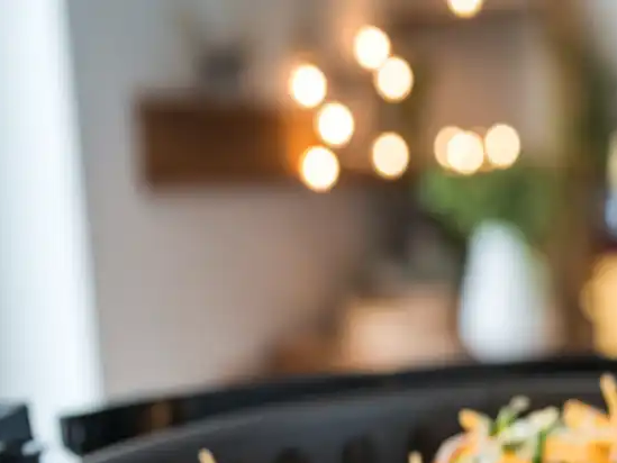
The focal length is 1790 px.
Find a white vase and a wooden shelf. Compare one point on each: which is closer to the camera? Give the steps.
White vase: pixel (506, 297), depth ≈ 262.3 cm
Wooden shelf: pixel (234, 143), depth ≈ 234.1 cm
Depths: 234.1 < 262.3
Answer: wooden shelf
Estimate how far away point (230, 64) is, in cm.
234.5
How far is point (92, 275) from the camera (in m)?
2.06
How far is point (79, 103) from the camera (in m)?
2.00
